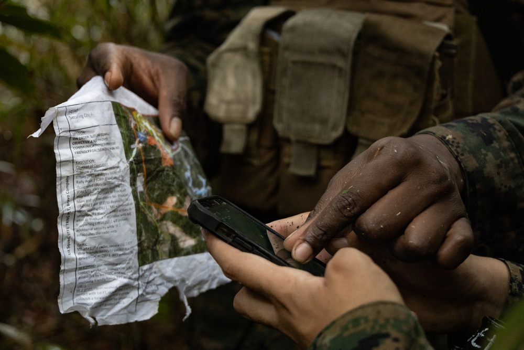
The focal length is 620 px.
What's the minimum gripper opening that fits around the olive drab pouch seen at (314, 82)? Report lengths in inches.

Approximately 3.6 in.

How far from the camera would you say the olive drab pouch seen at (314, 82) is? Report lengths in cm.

Approximately 80.0 cm.

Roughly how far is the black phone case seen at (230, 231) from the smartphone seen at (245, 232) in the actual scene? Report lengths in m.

Approximately 0.016 m.

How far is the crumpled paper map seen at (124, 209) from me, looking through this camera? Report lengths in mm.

Approximately 560 mm.

